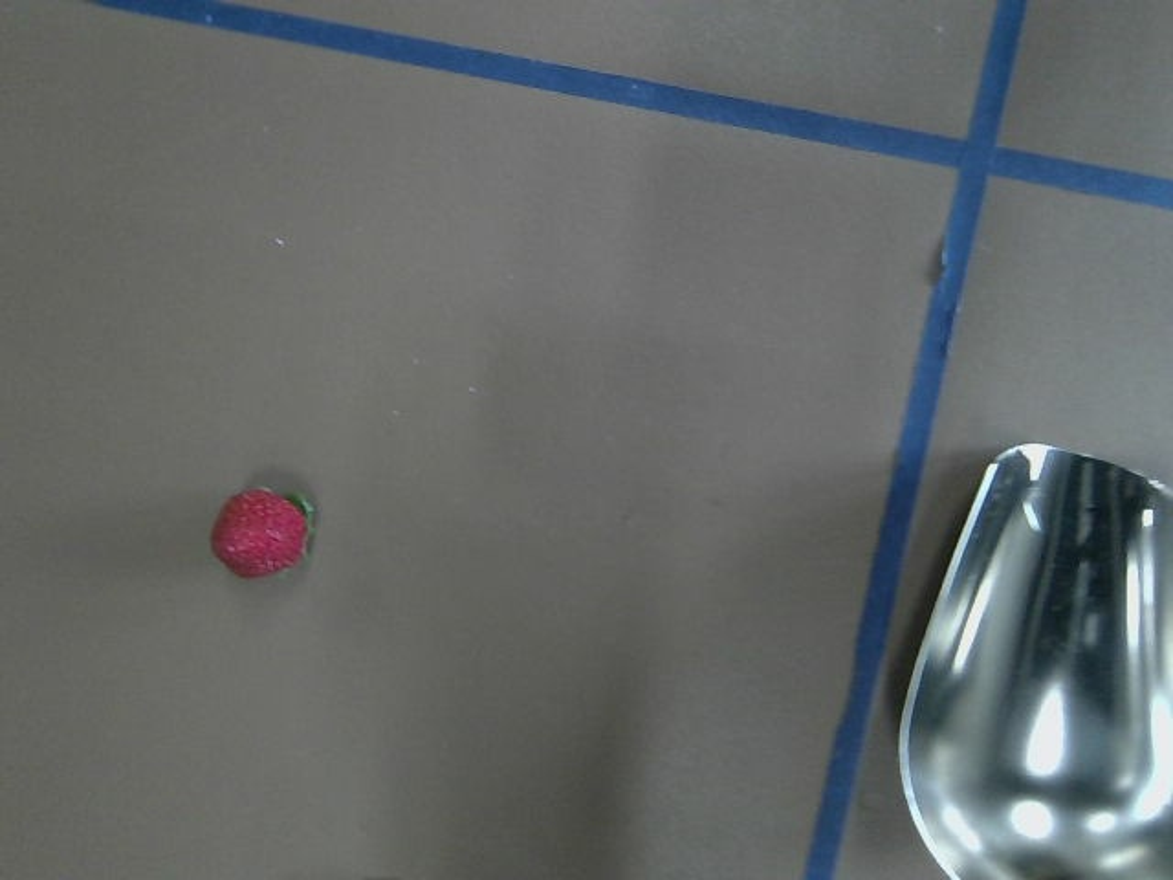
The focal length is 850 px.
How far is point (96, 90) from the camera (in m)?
0.324
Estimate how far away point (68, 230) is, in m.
0.324
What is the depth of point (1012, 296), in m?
0.296
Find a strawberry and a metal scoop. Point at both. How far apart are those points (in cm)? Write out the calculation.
Strawberry: pixel (261, 534), depth ~ 29.4 cm
Metal scoop: pixel (1045, 660), depth ~ 27.7 cm
Offset across the image ~ 26.6 cm
Depth offset = 29.4 - 27.7 = 1.7 cm
Distance = sqrt(offset across the image**2 + depth offset**2) = sqrt(26.6**2 + 1.7**2) = 26.7 cm
